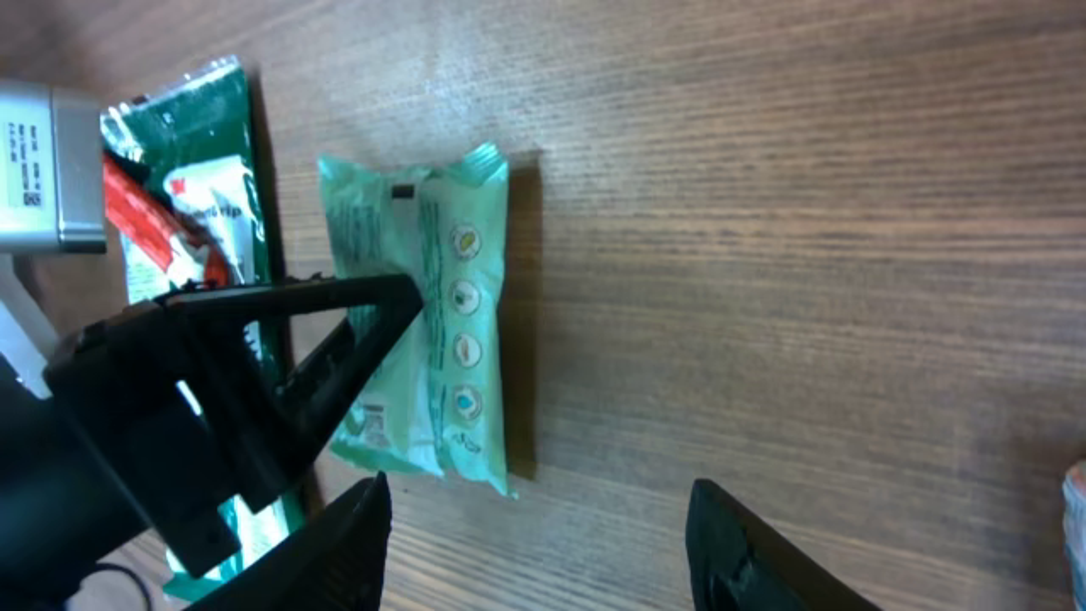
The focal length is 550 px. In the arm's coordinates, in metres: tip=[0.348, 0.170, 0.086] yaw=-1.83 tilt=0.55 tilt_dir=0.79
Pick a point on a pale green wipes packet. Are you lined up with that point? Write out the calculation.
Pale green wipes packet: pixel (416, 218)
Where the gripper would land: (679, 368)
Error right in the picture ~ -0.089 m
Error up in the picture ~ 0.048 m
Picture right, in the arm's axes = (cos(yaw), sin(yaw)) = (cos(-1.83), sin(-1.83)) = (-0.256, -0.967)
Picture up, in the arm's axes = (-sin(yaw), cos(yaw)) = (0.967, -0.256)
Move = error right * picture right + error up * picture up = -0.089 * (-0.256, -0.967) + 0.048 * (0.967, -0.256) = (0.069, 0.074) m
New position = tip + move = (0.348, 0.170) + (0.069, 0.074) = (0.417, 0.244) m
Length of the move = sqrt(0.069**2 + 0.074**2) = 0.101 m
Lined up (within 0.02 m)? 0.101 >= 0.02, so no
